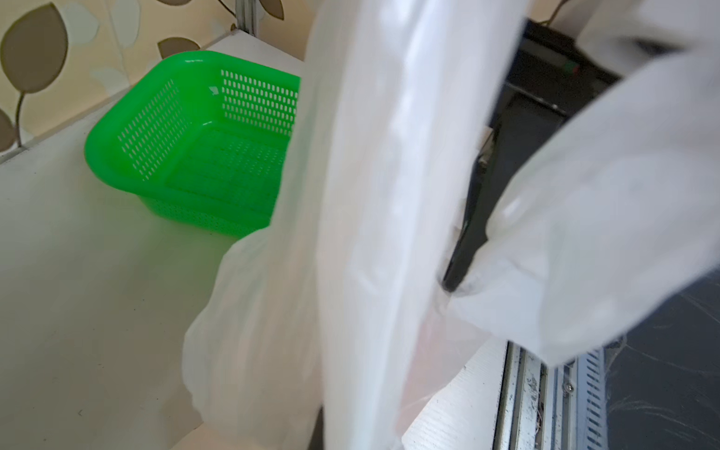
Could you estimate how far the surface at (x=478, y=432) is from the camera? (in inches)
Roughly 13.7 inches.

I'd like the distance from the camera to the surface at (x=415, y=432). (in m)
0.330 metres, roughly.

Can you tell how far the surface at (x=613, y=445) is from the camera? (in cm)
37.6 centimetres.

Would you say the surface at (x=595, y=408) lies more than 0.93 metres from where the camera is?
No.

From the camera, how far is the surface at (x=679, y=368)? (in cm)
The surface at (x=679, y=368) sits about 46.4 centimetres away.

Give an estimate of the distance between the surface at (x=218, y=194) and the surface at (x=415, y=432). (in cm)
Looks like 37.9 centimetres.

